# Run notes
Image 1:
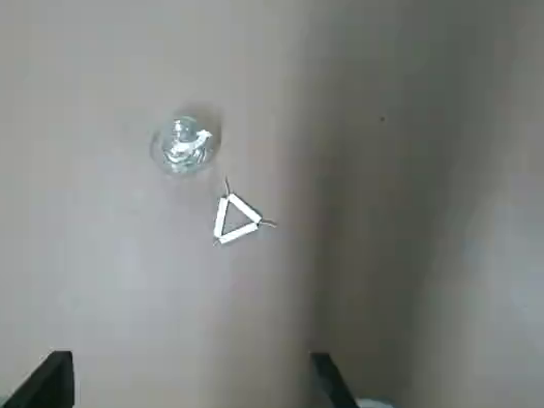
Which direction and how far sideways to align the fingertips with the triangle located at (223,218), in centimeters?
Maybe 1.4cm to the right.
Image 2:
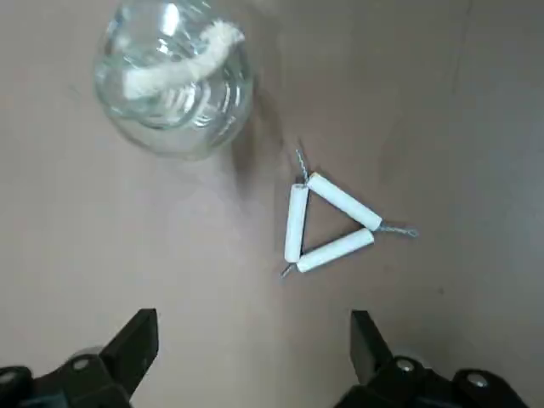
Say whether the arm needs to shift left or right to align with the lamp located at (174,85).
My answer: left.
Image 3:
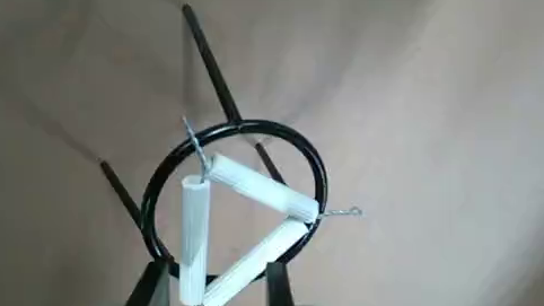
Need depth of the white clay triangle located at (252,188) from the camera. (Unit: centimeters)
15.5cm.
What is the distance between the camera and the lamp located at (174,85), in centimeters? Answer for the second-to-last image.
Around 12.2cm.
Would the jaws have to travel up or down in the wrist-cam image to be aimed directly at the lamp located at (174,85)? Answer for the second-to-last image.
Up, as the camera sees it.
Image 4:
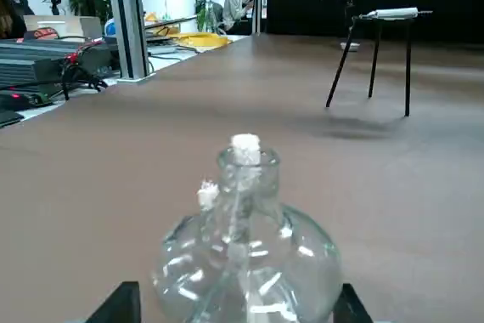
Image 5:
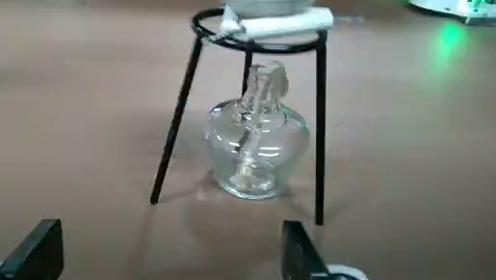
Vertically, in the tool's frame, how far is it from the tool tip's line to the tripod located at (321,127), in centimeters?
Move 2.3cm up.
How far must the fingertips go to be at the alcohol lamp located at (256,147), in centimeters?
Around 11.7cm to the alcohol lamp located at (256,147).
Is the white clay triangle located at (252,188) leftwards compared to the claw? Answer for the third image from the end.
no
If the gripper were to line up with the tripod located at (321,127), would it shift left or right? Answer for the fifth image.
Right!
